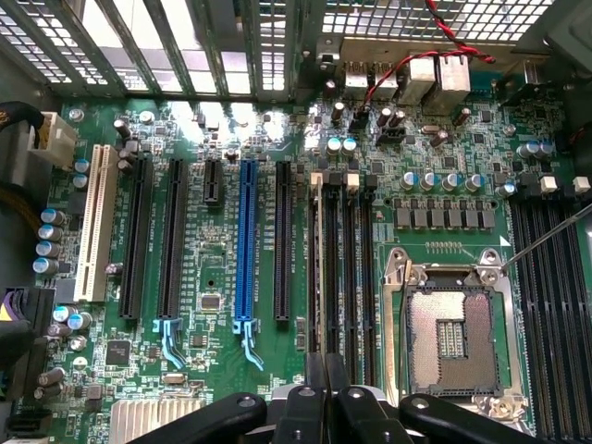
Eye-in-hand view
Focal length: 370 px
Input: Tell me the width of the processor socket in the real world. Reply in plain English.
Output: About 5.0 centimetres, judging by the image.
Input: From the camera, how far is the ram? Reply in plain English.
Output: It's about 20.8 centimetres away.
Input: what depth is the motherboard at
Reply in plain English.
Output: Somewhere near 20.1 centimetres.
Input: So how far away from us is the processor socket in this picture? Reply in plain English.
Output: Looks like 20.3 centimetres.
